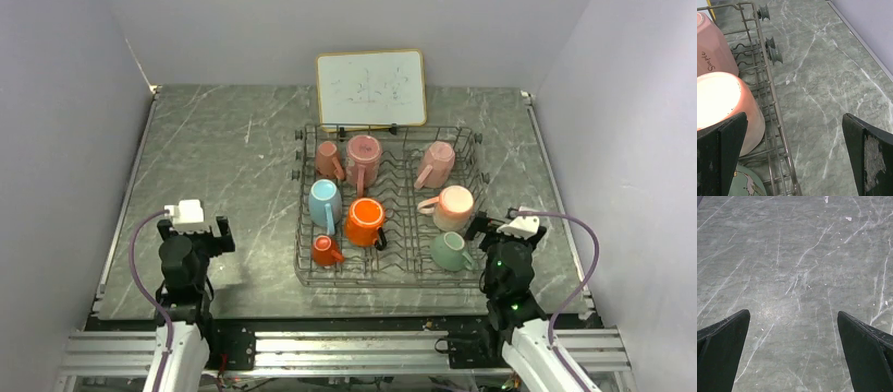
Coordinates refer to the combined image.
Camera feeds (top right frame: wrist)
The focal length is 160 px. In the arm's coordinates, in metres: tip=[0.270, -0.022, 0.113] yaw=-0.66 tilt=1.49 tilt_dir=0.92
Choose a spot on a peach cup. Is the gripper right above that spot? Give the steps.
Peach cup: pixel (711, 101)
Where the gripper would land: (800, 150)
Gap right in the picture ≈ -0.092 m
Gap up in the picture ≈ 0.021 m
Picture right, in the arm's axes = (cos(yaw), sin(yaw)) = (cos(-0.66), sin(-0.66)) = (0.790, -0.613)
Picture up, in the arm's axes = (-sin(yaw), cos(yaw)) = (0.613, 0.790)
Move = gap right × picture right + gap up × picture up = -0.092 × (0.790, -0.613) + 0.021 × (0.613, 0.790) = (-0.060, 0.073) m
Target = tip + move = (0.270, -0.022) + (-0.060, 0.073) = (0.210, 0.051) m
Distance to move = √((-0.060)² + 0.073²) = 0.094 m
Lined up (within 0.02 m)? 0.094 ≥ 0.02, so no
